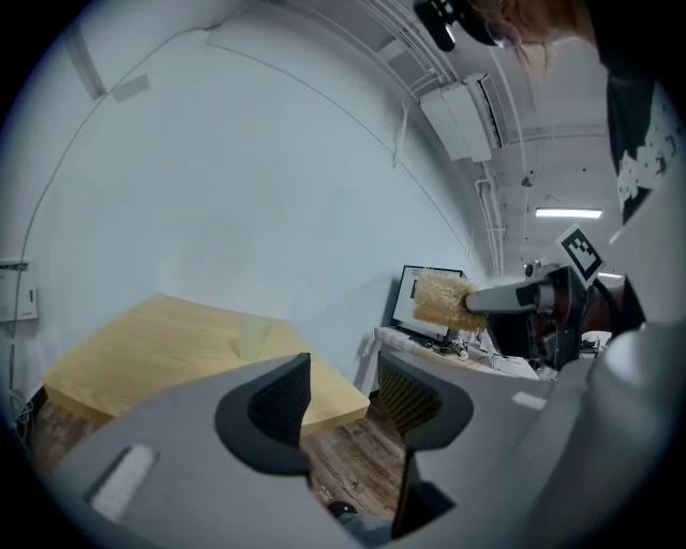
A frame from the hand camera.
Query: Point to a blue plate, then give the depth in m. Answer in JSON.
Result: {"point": null, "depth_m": null}
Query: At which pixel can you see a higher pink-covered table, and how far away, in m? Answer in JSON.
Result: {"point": null, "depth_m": null}
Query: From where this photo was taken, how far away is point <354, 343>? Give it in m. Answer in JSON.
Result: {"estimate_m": 1.071}
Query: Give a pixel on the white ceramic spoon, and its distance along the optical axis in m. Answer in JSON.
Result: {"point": null, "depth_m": null}
